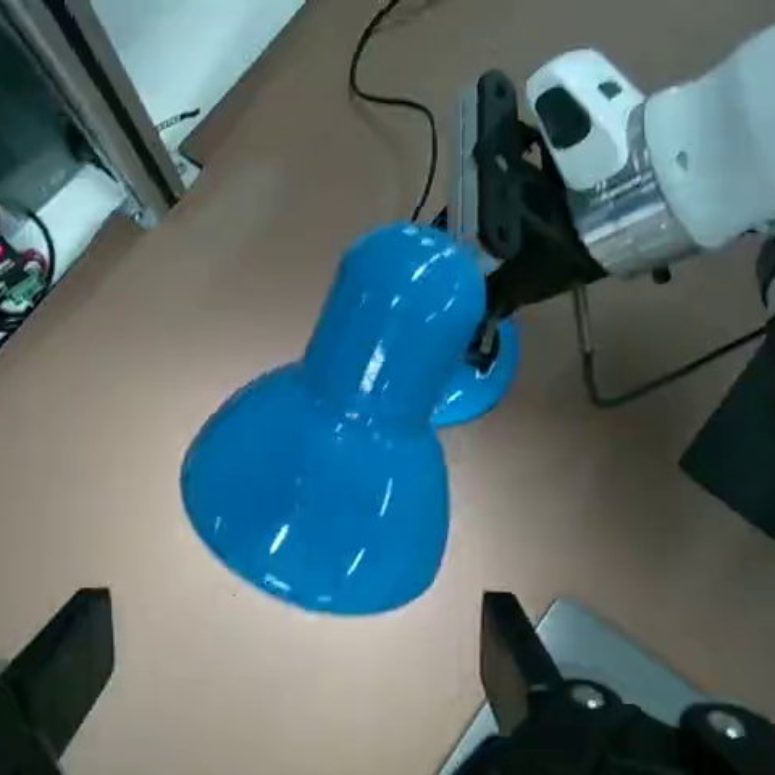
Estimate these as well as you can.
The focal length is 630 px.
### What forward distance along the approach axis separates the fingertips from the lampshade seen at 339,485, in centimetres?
7.3

